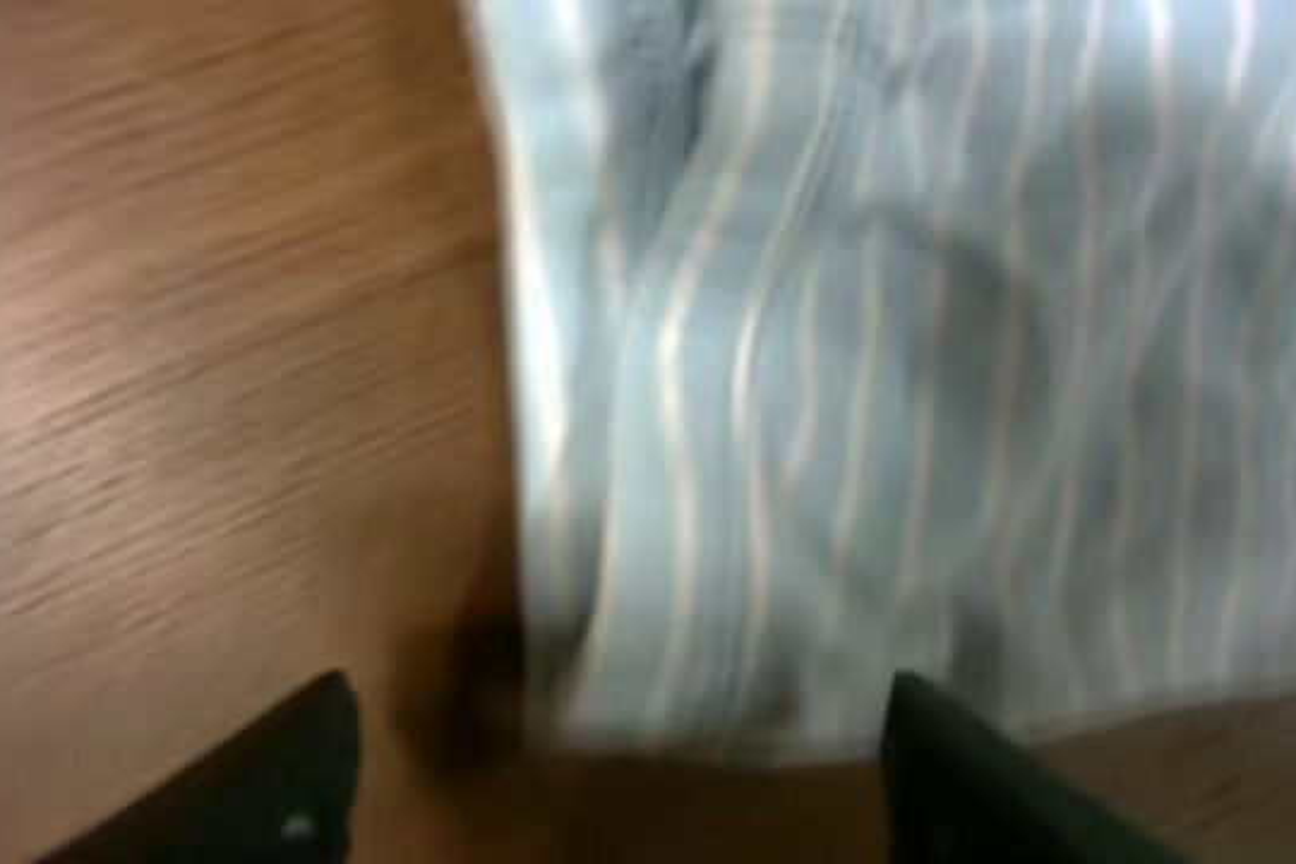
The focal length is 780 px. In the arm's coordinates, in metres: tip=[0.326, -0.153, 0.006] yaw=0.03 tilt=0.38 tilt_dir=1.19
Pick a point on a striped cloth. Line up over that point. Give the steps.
Striped cloth: pixel (954, 250)
Where the gripper would land: (603, 654)
Gap right in the picture ~ 0.052 m
Gap up in the picture ~ 0.058 m
Picture right, in the arm's axes = (cos(yaw), sin(yaw)) = (cos(0.03), sin(0.03)) = (1.000, 0.030)
Picture up, in the arm's axes = (-sin(yaw), cos(yaw)) = (-0.030, 1.000)
Move = gap right * picture right + gap up * picture up = 0.052 * (1.000, 0.030) + 0.058 * (-0.030, 1.000) = (0.050, 0.060) m
Goal = tip + move = (0.326, -0.153) + (0.050, 0.060) = (0.376, -0.093) m
Length of the move = sqrt(0.050**2 + 0.060**2) = 0.078 m
Lined up before moving (within 0.02 m)? 0.078 >= 0.02, so no
